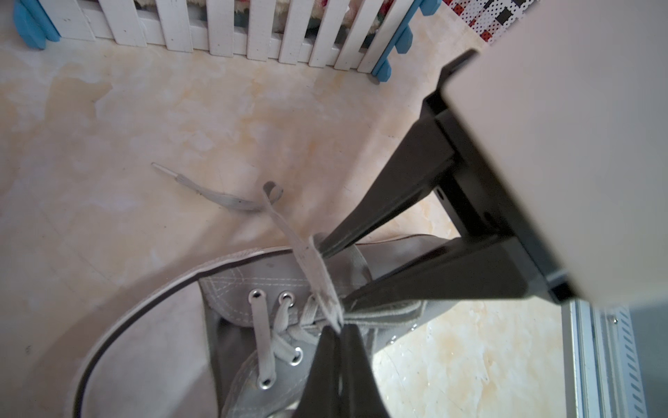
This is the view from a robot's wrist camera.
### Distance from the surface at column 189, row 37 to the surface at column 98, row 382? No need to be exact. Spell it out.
twenty-two centimetres

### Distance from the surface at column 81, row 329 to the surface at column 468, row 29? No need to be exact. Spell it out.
sixty-two centimetres

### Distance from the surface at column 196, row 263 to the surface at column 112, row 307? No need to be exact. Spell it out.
four centimetres

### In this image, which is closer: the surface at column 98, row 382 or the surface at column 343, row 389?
the surface at column 343, row 389

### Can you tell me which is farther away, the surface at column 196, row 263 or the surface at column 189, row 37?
the surface at column 189, row 37

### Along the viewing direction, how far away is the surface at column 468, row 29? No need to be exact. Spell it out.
forty-four centimetres

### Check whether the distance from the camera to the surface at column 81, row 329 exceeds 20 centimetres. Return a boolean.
false

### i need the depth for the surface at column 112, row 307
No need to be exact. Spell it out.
thirteen centimetres

